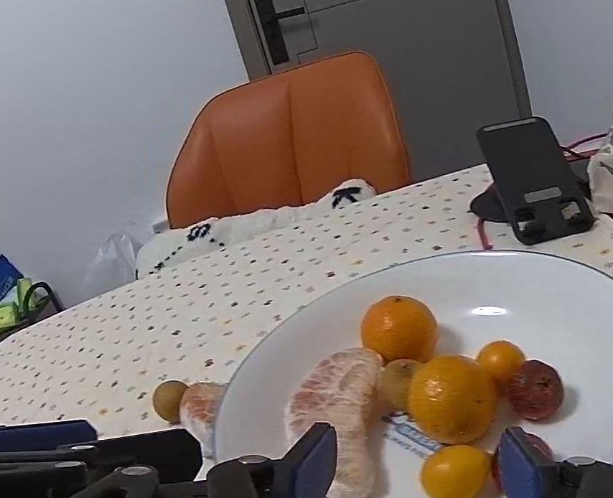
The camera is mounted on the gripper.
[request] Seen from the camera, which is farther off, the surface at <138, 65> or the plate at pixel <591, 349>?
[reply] surface at <138, 65>
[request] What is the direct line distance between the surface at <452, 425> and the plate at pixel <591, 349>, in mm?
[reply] 81
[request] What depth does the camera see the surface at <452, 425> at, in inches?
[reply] 8.0
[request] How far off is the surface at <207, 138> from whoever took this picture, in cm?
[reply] 96.3
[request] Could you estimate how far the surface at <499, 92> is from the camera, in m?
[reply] 1.709
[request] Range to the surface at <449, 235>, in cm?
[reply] 43.4
